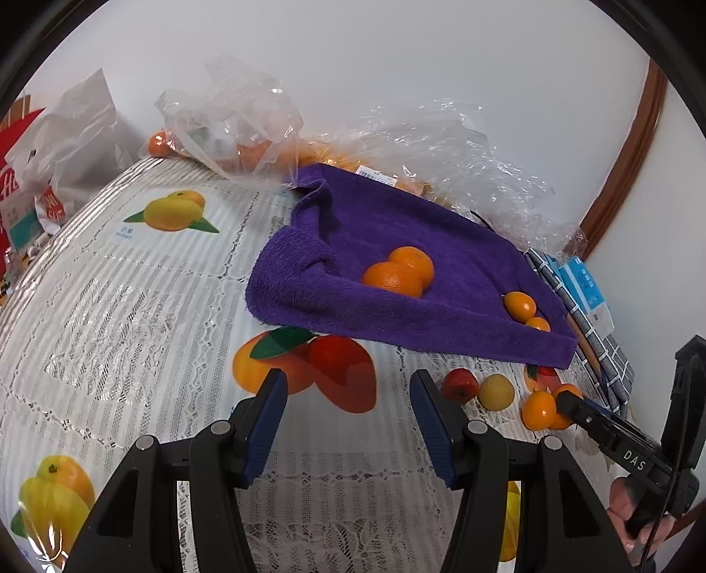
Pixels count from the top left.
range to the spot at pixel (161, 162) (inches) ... 9.5
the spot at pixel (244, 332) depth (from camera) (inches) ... 5.8
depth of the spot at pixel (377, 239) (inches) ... 10.6
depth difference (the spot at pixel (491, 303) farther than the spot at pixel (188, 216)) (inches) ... 3.1
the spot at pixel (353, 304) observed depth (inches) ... 6.1
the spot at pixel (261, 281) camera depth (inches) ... 5.5
